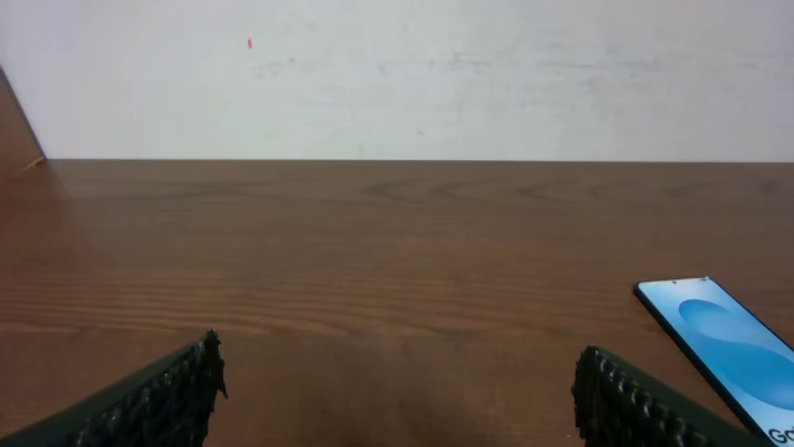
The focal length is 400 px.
To get my fingers lined up with the phone at (742,358), which way and how far do I move sideways?
A. 25.2 cm right
B. 25.2 cm left
A.
How far must the jaws travel forward to reach the level of the phone at (742,358)?
A. 15.0 cm
B. 26.1 cm
C. 8.6 cm
D. 4.9 cm
A.
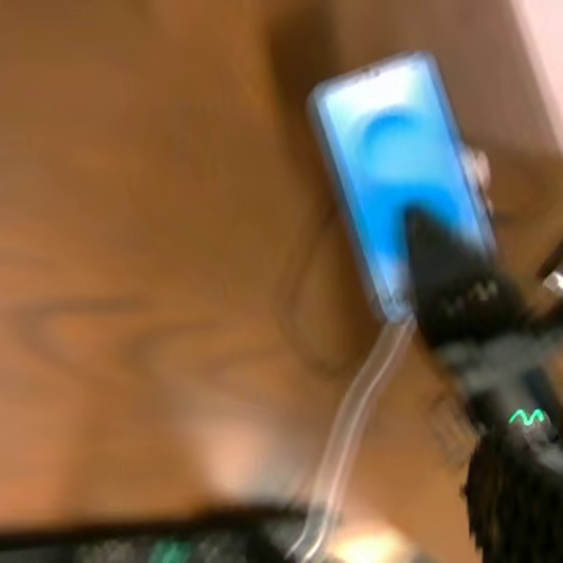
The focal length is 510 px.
To get my fingers lined up with the phone at (382,118), which way and how far do I move sideways?
A. 9.7 cm left
B. 9.7 cm right
B.
How far must the jaws travel forward to reach the level of the phone at (382,118)?
A. 63.2 cm
B. 99.8 cm
C. 40.0 cm
D. 25.4 cm
D.
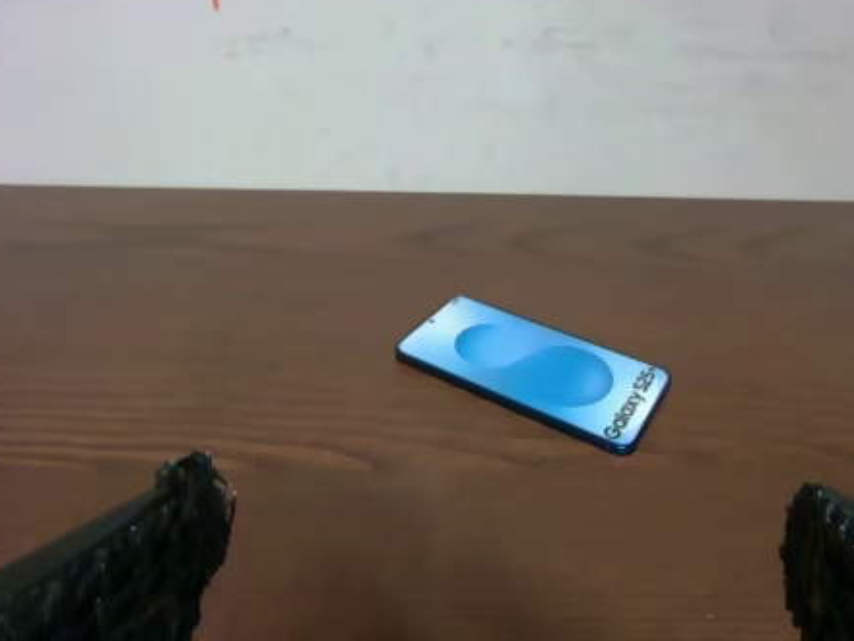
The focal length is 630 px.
To get my fingers lined up with the phone at (581,387), which way and how far do I move sideways?
A. 4.4 cm right
B. 4.4 cm left
A.
How far must the jaws travel forward to reach the level of the phone at (581,387)?
A. 39.5 cm
B. 23.8 cm
C. 14.3 cm
D. 8.6 cm
B.
